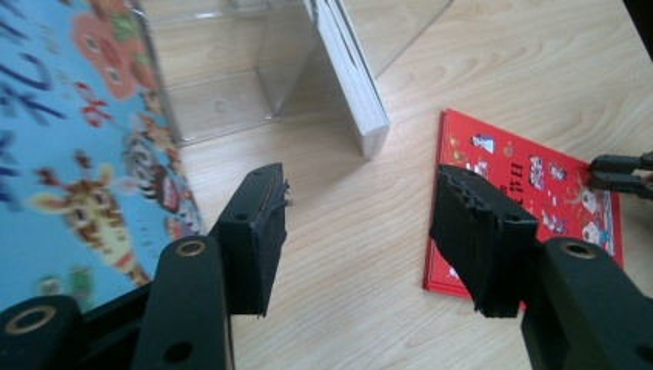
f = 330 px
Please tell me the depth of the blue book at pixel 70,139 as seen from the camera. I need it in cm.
13.4 cm or so.
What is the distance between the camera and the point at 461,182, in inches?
3.6 in, roughly.
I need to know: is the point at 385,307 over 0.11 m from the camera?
yes
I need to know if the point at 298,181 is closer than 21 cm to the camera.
no
